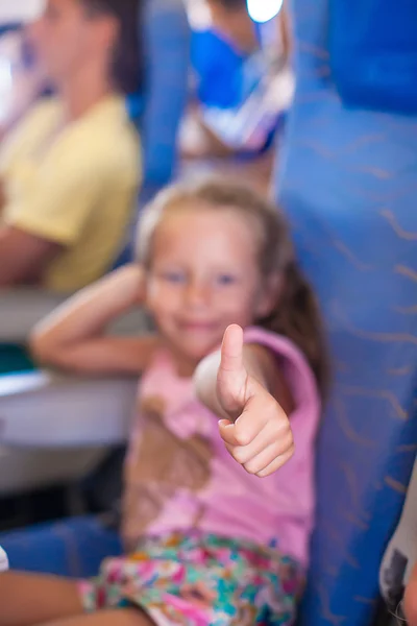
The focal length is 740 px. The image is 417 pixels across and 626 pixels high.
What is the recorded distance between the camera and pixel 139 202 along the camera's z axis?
1.50 meters

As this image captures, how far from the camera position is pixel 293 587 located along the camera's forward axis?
858 millimetres

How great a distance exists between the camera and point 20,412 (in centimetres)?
102

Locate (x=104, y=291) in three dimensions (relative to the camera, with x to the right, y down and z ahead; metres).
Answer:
(-0.16, -0.03, 1.13)

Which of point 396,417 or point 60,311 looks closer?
point 396,417

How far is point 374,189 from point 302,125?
0.60 ft

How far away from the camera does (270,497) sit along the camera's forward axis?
34.6 inches

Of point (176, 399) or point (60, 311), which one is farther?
point (60, 311)

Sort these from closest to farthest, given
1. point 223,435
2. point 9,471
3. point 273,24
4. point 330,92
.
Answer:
point 223,435 → point 330,92 → point 9,471 → point 273,24

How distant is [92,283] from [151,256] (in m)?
0.57

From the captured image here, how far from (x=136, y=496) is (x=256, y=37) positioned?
2133 millimetres

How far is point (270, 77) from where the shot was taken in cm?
246

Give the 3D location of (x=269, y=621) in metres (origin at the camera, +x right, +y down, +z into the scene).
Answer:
(0.07, 0.34, 0.83)

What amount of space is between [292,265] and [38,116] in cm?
112

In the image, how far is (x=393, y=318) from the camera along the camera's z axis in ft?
2.61

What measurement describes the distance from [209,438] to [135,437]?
0.16 metres

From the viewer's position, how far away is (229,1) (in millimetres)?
2666

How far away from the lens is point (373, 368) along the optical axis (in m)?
0.80

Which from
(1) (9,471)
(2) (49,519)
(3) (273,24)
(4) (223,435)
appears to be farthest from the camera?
(3) (273,24)

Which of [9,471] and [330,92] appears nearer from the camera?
[330,92]

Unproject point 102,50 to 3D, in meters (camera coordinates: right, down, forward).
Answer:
(-0.22, -0.54, 1.53)

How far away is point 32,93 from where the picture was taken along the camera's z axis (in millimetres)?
1843

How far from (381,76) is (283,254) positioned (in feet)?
0.81
